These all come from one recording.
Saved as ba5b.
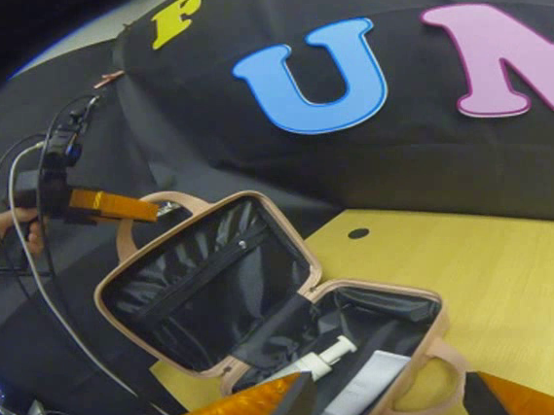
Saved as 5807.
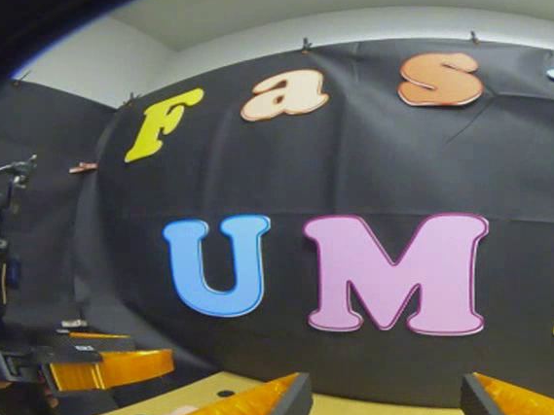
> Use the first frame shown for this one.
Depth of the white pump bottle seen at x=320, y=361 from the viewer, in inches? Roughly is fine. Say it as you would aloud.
fourteen inches
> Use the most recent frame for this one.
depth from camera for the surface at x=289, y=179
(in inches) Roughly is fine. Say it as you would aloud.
twenty-eight inches
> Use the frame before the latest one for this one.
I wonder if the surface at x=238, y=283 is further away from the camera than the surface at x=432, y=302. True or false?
true
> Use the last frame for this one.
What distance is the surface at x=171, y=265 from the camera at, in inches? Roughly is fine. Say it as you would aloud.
thirty inches
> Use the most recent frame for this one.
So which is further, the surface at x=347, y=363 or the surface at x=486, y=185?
the surface at x=347, y=363
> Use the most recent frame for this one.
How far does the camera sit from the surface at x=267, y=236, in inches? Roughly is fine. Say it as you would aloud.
twenty-eight inches
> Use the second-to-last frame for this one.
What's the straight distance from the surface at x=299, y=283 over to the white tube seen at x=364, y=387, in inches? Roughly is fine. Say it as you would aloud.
ten inches
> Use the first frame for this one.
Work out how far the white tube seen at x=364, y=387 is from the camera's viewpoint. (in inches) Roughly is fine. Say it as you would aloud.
eleven inches
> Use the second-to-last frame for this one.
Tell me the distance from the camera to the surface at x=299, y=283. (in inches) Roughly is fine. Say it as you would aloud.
twenty inches
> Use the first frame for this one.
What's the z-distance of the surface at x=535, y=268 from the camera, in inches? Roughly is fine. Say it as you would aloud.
thirteen inches
